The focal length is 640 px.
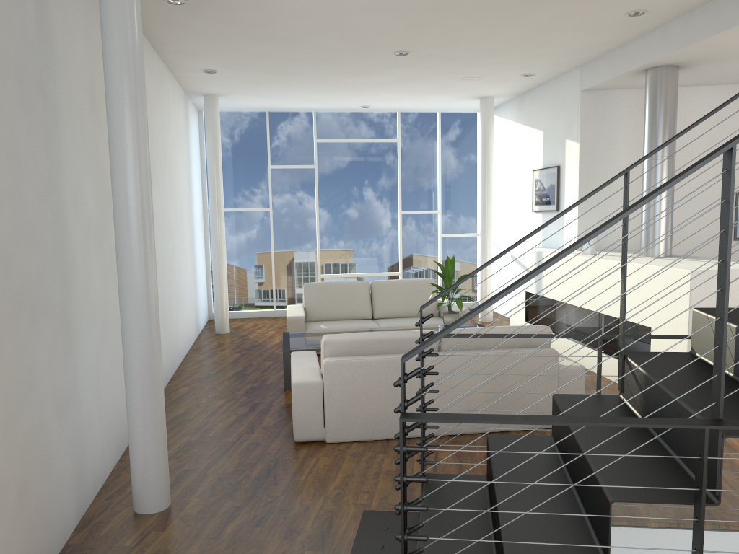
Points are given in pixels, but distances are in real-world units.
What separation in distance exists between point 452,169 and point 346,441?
5167 mm

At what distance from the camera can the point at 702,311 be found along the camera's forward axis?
2.25 metres

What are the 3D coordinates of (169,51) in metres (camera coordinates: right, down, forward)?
(-1.46, -1.77, 4.67)

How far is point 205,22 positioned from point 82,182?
1.74 meters

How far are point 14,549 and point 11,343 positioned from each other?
62cm

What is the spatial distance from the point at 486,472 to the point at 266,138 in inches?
217

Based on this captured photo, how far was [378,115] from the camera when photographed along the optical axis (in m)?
7.64

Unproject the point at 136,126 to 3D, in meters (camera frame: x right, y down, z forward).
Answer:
(-0.88, -0.64, 2.43)

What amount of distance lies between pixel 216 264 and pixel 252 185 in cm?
140

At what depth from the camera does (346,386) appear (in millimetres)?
3328

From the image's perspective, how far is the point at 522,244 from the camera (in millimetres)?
6812

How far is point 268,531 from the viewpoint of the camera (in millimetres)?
2436

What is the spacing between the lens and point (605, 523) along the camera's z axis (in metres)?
1.58

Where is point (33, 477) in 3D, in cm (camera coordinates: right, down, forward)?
(-110, 60, 209)

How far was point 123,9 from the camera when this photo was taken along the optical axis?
7.76 feet

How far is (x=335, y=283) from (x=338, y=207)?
189 cm

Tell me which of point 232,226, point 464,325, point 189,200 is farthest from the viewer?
point 232,226

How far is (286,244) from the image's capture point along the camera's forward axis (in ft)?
25.1

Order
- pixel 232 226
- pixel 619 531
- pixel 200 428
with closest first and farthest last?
1. pixel 619 531
2. pixel 200 428
3. pixel 232 226

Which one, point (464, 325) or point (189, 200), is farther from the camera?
point (189, 200)

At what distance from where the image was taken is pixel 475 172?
7.90 meters

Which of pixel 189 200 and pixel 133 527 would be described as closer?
pixel 133 527

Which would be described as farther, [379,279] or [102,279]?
[379,279]
